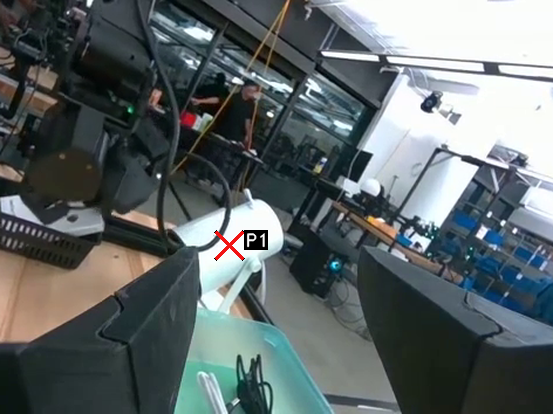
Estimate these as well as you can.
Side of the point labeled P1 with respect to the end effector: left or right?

Left

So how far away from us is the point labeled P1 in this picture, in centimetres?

52.3 cm

